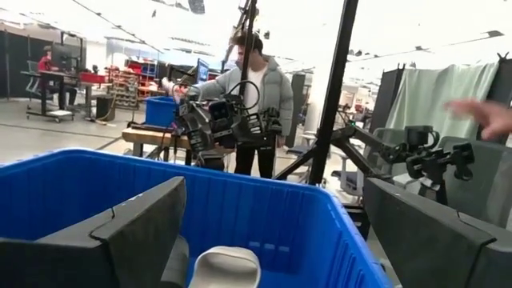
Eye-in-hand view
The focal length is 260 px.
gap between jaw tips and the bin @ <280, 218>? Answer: 17.3 in
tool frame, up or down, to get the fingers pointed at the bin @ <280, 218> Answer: down
